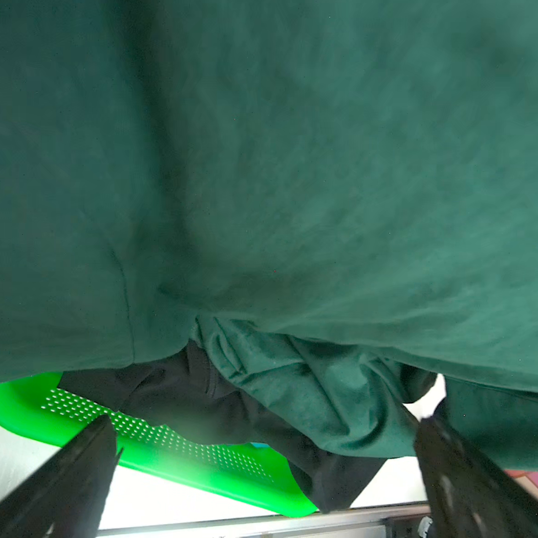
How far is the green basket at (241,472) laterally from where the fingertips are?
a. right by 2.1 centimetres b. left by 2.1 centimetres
b

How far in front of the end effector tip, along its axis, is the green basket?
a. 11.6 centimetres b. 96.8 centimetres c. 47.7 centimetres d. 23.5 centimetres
a

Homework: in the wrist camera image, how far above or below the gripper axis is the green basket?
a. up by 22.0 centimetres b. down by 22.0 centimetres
b

